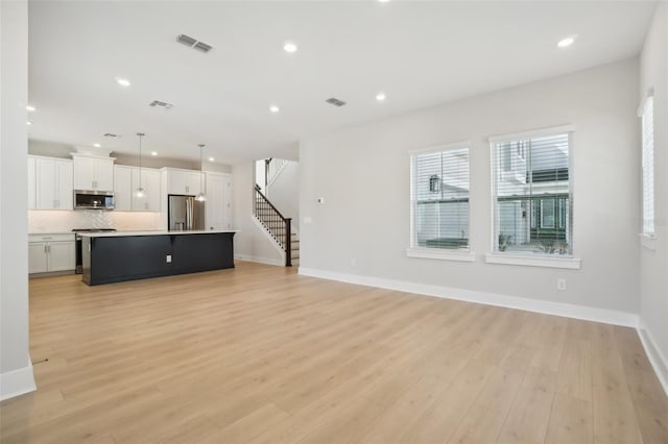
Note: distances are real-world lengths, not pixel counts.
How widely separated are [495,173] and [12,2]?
5.13 m

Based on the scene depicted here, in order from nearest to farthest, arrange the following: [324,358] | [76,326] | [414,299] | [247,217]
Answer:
[324,358] → [76,326] → [414,299] → [247,217]

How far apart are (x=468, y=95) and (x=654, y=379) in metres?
3.77

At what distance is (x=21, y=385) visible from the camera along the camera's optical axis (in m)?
2.16

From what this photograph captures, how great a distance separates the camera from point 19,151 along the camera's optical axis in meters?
2.15

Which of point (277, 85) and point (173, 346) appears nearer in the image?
point (173, 346)

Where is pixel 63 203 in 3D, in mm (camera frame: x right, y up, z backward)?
(-6194, 418, -7191)

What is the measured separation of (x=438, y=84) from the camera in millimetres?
4203

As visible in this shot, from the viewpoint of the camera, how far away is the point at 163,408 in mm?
1996

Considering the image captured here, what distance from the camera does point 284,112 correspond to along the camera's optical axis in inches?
207

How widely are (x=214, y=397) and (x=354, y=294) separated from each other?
3.19 m

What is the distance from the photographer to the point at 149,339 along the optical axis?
10.4 feet

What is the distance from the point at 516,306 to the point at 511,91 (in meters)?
2.95

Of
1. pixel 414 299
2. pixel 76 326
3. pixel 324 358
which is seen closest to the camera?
pixel 324 358

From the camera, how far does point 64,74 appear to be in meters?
3.86

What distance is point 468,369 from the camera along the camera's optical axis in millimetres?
2533

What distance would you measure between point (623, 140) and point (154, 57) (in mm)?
5356

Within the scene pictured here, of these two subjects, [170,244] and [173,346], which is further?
[170,244]

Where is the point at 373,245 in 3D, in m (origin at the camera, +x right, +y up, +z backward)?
(0.72, -0.43, -5.80)

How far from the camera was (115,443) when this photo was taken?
1669mm

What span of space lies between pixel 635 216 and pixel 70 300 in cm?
752

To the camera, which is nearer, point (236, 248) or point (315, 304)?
point (315, 304)

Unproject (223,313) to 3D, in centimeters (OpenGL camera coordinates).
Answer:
(-142, -118, -406)
